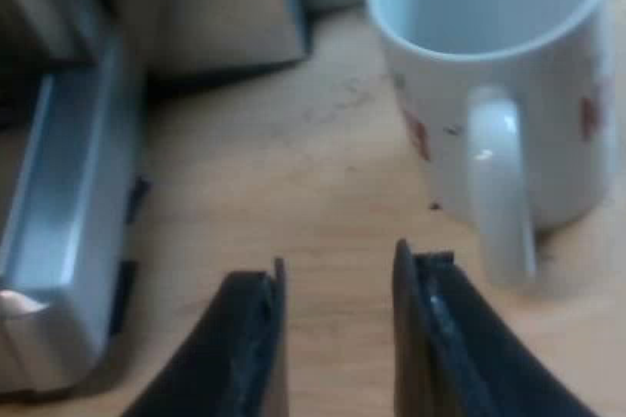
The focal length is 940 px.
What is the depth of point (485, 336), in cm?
8.8
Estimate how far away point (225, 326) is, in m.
0.10
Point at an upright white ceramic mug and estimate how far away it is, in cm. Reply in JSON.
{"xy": [488, 62], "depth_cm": 30.0}
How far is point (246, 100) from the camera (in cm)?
45.5
